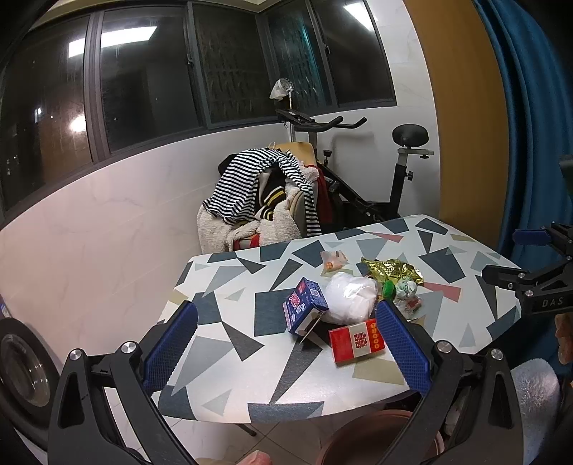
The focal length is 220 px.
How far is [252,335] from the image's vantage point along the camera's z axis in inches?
16.46

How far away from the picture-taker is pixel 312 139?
1290 mm

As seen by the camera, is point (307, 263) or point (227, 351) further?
point (307, 263)

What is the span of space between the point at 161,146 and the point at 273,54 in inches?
55.75

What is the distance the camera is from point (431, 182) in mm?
1143

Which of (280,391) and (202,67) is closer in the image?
(280,391)

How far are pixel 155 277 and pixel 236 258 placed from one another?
65.6 centimetres

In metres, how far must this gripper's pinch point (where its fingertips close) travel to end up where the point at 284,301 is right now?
0.336

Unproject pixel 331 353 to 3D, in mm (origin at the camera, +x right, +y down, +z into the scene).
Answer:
(81, 204, 345)

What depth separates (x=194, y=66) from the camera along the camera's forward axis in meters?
1.087

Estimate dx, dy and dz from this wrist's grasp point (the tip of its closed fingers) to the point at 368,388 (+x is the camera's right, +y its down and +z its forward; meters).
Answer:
(0.130, 0.198, 0.133)

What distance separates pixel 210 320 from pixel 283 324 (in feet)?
0.585

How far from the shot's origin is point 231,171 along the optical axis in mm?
1068

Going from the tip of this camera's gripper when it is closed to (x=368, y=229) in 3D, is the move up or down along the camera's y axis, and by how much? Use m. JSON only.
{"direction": "up", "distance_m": 0.066}

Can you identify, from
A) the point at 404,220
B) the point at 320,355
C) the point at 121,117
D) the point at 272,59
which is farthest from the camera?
the point at 272,59

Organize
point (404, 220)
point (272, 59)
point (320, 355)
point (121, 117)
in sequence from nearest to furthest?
point (320, 355) → point (404, 220) → point (121, 117) → point (272, 59)

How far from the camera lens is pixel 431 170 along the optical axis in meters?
1.107

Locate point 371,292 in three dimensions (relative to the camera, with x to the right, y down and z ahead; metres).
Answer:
(0.159, 0.100, 0.376)

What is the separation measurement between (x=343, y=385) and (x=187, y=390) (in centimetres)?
27.4

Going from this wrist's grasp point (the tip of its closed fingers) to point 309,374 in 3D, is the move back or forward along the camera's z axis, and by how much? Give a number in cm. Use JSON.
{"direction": "forward", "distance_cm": 18.2}

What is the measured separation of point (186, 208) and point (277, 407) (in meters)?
1.126

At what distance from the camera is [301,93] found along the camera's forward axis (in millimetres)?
1682

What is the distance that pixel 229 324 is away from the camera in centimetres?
45.4

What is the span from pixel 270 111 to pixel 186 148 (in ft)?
3.373

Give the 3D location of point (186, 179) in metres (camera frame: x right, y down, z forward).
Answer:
(-0.554, -0.330, 1.125)

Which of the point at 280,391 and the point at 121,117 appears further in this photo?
the point at 121,117

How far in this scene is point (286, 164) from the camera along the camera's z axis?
1016mm
